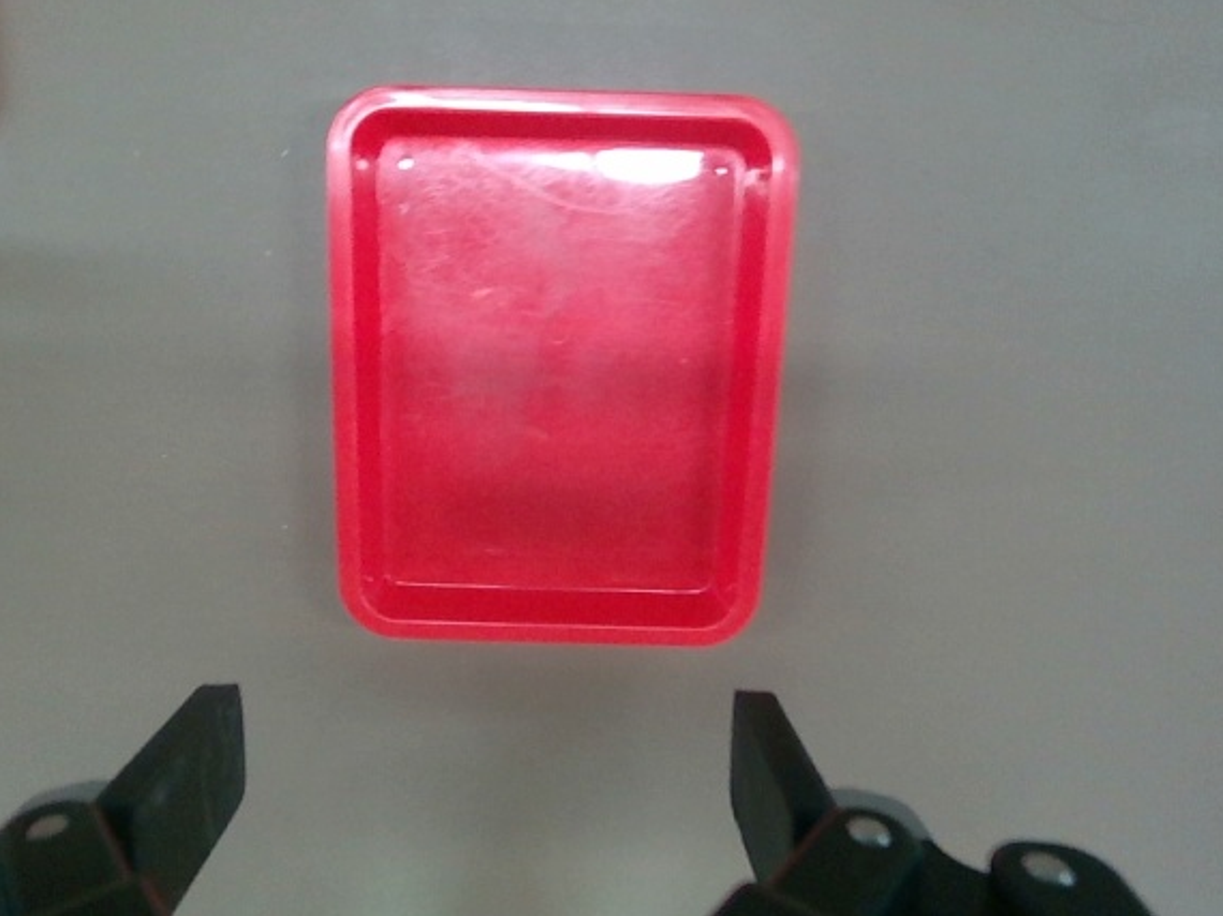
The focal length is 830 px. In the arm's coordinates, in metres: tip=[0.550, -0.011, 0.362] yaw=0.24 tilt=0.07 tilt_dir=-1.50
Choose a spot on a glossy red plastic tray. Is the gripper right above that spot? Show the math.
Glossy red plastic tray: at (561, 262)
Going straight down, the gripper lands at: (533, 395)
Gap right in the image: about 0.018 m
Gap up in the image: about 0.081 m
Image right, in the arm's axes = (cos(yaw), sin(yaw)) = (cos(0.24), sin(0.24)) = (0.971, 0.238)
Image up, in the arm's axes = (-sin(yaw), cos(yaw)) = (-0.238, 0.971)
Move = gap right * image right + gap up * image up = 0.018 * (0.971, 0.238) + 0.081 * (-0.238, 0.971) = (-0.002, 0.083) m
New position = tip + move = (0.550, -0.011) + (-0.002, 0.083) = (0.548, 0.072) m
Distance to move = sqrt((-0.002)^2 + 0.083^2) = 0.083 m
Lined up (within 0.02 m)? 0.083 >= 0.02, so no
